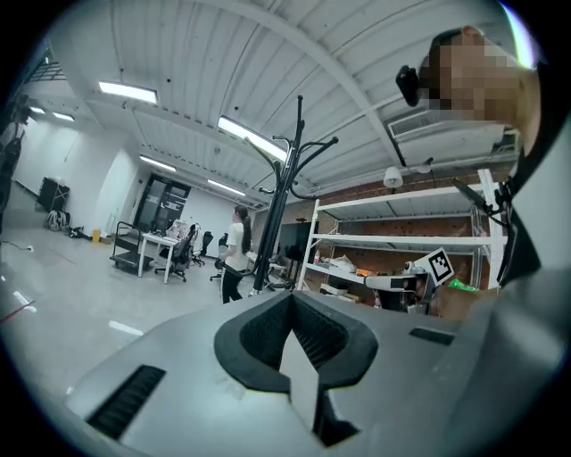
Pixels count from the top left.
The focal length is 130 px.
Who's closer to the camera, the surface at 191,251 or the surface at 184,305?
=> The surface at 184,305.
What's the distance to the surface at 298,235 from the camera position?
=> 2.58 meters.
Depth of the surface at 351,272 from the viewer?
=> 1.56 meters.
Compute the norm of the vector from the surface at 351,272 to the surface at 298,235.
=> 1.26 meters.
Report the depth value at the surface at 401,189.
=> 1.57 meters.
